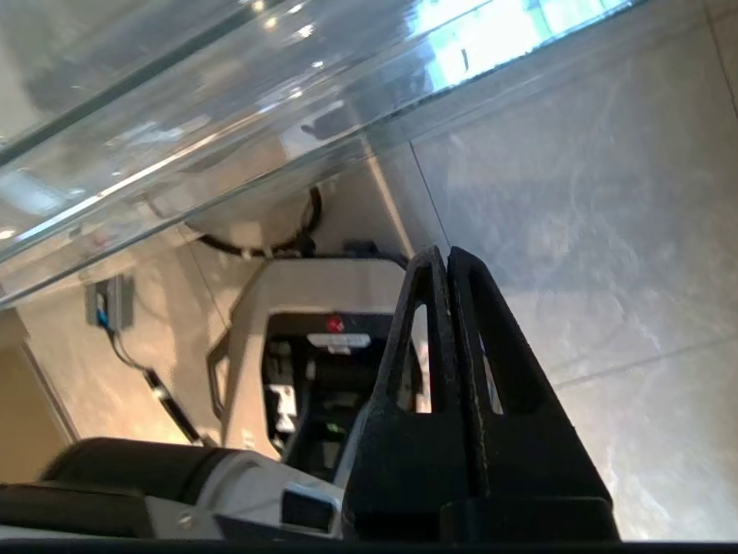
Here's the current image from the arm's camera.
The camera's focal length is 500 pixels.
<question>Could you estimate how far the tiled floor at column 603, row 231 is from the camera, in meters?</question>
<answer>1.006</answer>
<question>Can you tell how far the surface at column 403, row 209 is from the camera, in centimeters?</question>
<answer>110.4</answer>
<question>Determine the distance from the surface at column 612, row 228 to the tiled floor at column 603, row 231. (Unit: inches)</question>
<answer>0.8</answer>
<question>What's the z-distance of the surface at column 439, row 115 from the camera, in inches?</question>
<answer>40.2</answer>
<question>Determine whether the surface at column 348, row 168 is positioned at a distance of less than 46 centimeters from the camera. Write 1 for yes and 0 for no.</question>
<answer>0</answer>
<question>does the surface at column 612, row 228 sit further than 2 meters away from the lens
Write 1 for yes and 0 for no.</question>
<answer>0</answer>
